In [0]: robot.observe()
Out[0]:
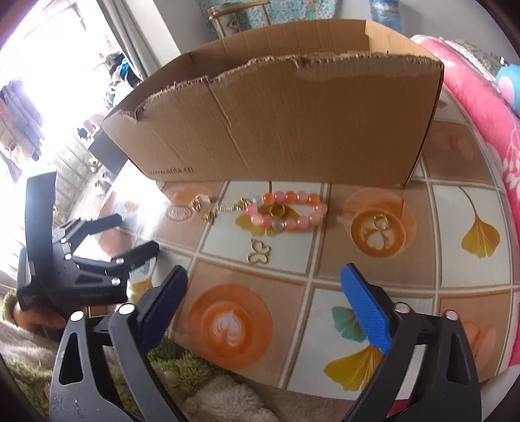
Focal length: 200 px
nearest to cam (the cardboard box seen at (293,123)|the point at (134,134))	The cardboard box seen at (293,123).
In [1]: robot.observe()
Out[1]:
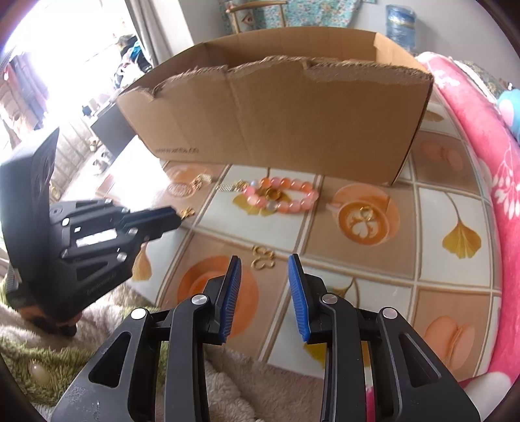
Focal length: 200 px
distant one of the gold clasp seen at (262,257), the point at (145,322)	The gold clasp seen at (262,257).
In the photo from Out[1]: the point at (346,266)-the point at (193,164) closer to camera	The point at (346,266).
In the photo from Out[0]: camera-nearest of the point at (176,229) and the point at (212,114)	The point at (212,114).
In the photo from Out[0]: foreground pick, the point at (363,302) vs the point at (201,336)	The point at (363,302).
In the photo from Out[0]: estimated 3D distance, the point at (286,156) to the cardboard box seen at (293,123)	44 mm.
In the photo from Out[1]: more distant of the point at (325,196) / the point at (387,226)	The point at (325,196).
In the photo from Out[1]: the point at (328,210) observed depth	179 mm.
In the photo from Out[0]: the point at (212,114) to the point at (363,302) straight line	188 mm.
